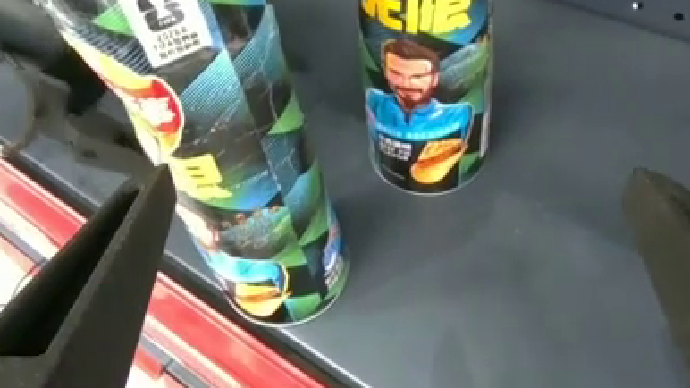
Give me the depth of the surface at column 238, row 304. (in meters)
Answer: 0.254
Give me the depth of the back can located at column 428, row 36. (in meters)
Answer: 0.226
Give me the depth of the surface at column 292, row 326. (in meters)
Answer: 0.273
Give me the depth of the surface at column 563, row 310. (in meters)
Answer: 0.261
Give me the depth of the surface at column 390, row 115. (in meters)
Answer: 0.272
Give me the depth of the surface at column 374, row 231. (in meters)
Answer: 0.298
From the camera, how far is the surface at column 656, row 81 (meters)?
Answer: 0.336
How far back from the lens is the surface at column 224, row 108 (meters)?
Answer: 0.153
